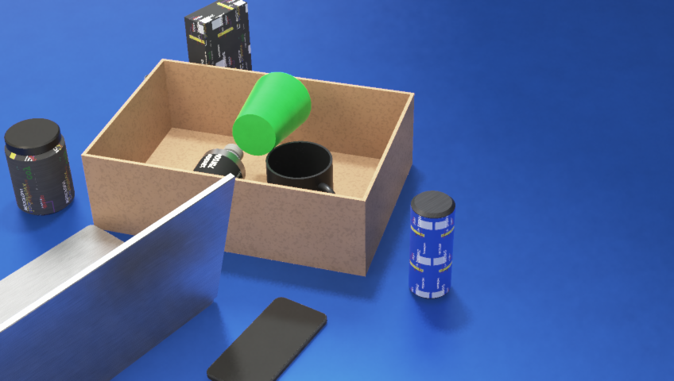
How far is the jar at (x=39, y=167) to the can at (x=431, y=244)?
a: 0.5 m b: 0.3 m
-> a
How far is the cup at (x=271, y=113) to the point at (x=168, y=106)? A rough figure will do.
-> 0.3 m.
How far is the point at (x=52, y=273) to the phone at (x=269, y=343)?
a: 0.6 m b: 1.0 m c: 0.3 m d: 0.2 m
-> c
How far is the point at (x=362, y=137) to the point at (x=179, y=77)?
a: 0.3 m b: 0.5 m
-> a
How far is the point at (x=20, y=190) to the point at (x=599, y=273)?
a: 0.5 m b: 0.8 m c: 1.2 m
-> b
